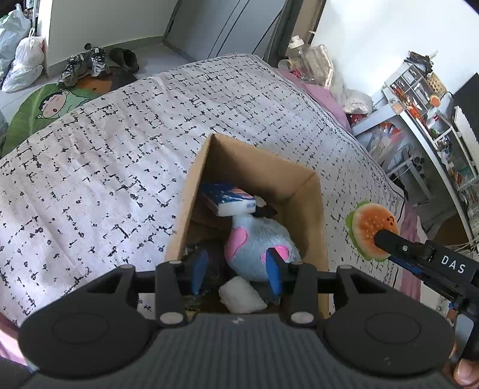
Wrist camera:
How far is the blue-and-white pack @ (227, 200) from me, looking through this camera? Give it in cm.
I'd estimate 25.3 centimeters.

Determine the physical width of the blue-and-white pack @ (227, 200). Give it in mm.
I'd estimate 61 millimeters.

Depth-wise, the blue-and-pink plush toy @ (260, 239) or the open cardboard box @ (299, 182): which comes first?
I'd say the blue-and-pink plush toy.

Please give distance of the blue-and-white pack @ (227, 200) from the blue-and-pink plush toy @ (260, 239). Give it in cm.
Approximately 6.0 centimeters.

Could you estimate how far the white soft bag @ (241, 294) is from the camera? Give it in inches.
Depth: 8.4 inches.

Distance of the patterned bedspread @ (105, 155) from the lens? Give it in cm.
Maybe 27.3 centimeters.

